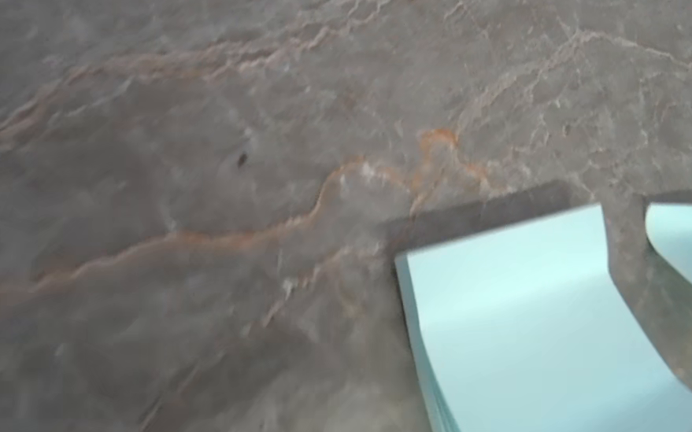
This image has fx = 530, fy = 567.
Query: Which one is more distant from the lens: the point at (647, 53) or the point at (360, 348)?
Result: point at (647, 53)
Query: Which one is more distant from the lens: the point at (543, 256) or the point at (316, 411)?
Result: point at (543, 256)
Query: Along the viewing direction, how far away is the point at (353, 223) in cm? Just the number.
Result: 14.9
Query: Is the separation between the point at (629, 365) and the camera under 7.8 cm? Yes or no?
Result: no
